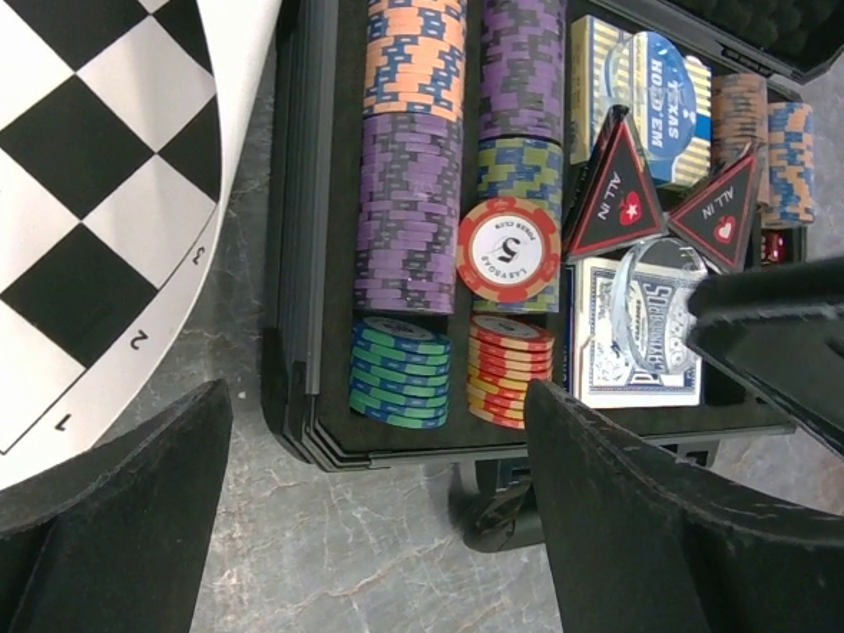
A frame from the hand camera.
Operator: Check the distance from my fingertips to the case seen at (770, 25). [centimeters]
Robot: It's 36.2 cm.
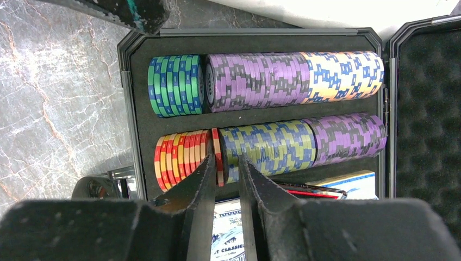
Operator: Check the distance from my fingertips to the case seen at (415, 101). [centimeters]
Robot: It's 18.5 cm.
